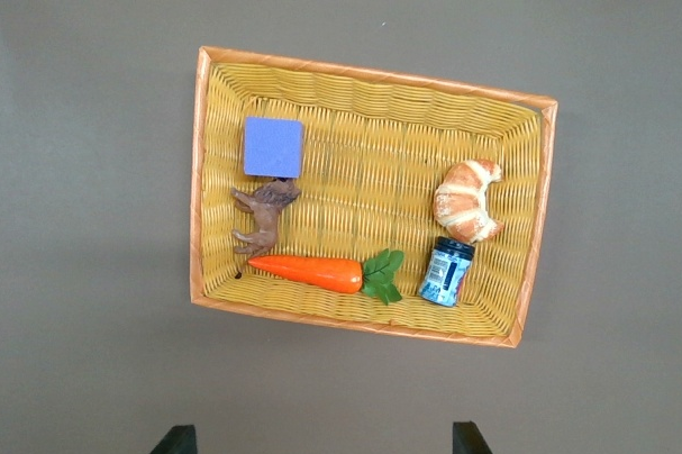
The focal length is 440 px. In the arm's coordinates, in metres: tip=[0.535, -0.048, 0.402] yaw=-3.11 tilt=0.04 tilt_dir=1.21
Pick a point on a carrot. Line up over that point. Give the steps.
Carrot: at (346, 275)
Where the gripper would land: (348, 274)
Error right in the picture ~ -0.002 m
Error up in the picture ~ -0.002 m
Picture right, in the arm's axes = (cos(yaw), sin(yaw)) = (cos(-3.11), sin(-3.11)) = (-1.000, -0.032)
Picture up, in the arm's axes = (-sin(yaw), cos(yaw)) = (0.032, -1.000)
Move = error right * picture right + error up * picture up = -0.002 * (-1.000, -0.032) + (-0.002) * (0.032, -1.000) = (0.002, 0.002) m
Goal = tip + move = (0.535, -0.048) + (0.002, 0.002) = (0.537, -0.046) m
Length of the move = sqrt(0.002**2 + 0.002**2) = 0.003 m
Lined up already (within 0.02 m)? 0.003 < 0.02, so yes
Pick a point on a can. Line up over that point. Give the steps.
Can: at (451, 259)
Where the gripper would land: (348, 274)
Error right in the picture ~ 0.122 m
Error up in the picture ~ 0.019 m
Picture right, in the arm's axes = (cos(yaw), sin(yaw)) = (cos(-3.11), sin(-3.11)) = (-1.000, -0.032)
Picture up, in the arm's axes = (-sin(yaw), cos(yaw)) = (0.032, -1.000)
Move = error right * picture right + error up * picture up = 0.122 * (-1.000, -0.032) + 0.019 * (0.032, -1.000) = (-0.121, -0.023) m
Goal = tip + move = (0.535, -0.048) + (-0.121, -0.023) = (0.414, -0.071) m
Length of the move = sqrt((-0.121)**2 + (-0.023)**2) = 0.123 m
Lined up already (within 0.02 m)? 0.123 >= 0.02, so no
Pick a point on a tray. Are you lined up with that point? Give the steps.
Tray: at (387, 134)
Where the gripper would land: (348, 274)
Error right in the picture ~ 0.049 m
Error up in the picture ~ 0.169 m
Picture right, in the arm's axes = (cos(yaw), sin(yaw)) = (cos(-3.11), sin(-3.11)) = (-1.000, -0.032)
Picture up, in the arm's axes = (-sin(yaw), cos(yaw)) = (0.032, -1.000)
Move = error right * picture right + error up * picture up = 0.049 * (-1.000, -0.032) + 0.169 * (0.032, -1.000) = (-0.044, -0.171) m
Goal = tip + move = (0.535, -0.048) + (-0.044, -0.171) = (0.491, -0.219) m
Length of the move = sqrt((-0.044)**2 + (-0.171)**2) = 0.177 m
Lined up (within 0.02 m)? 0.177 >= 0.02, so no
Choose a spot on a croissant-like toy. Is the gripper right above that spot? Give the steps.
Croissant-like toy: at (458, 207)
Where the gripper would land: (348, 274)
Error right in the picture ~ 0.129 m
Error up in the picture ~ 0.079 m
Picture right, in the arm's axes = (cos(yaw), sin(yaw)) = (cos(-3.11), sin(-3.11)) = (-1.000, -0.032)
Picture up, in the arm's axes = (-sin(yaw), cos(yaw)) = (0.032, -1.000)
Move = error right * picture right + error up * picture up = 0.129 * (-1.000, -0.032) + 0.079 * (0.032, -1.000) = (-0.126, -0.083) m
Goal = tip + move = (0.535, -0.048) + (-0.126, -0.083) = (0.409, -0.131) m
Length of the move = sqrt((-0.126)**2 + (-0.083)**2) = 0.151 m
Lined up (within 0.02 m)? 0.151 >= 0.02, so no
